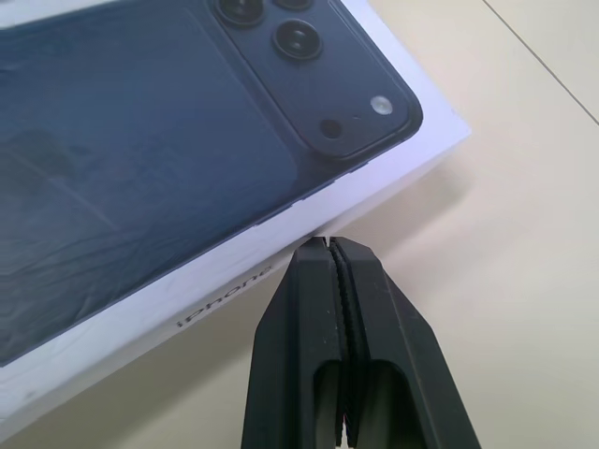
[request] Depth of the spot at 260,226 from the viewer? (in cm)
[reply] 9.0
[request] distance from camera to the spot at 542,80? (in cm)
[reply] 17.1
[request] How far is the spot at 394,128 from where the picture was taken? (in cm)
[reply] 11.0
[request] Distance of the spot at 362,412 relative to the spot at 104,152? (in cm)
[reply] 8.4
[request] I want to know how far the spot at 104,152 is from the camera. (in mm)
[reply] 93
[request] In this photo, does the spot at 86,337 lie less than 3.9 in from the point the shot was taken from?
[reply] yes
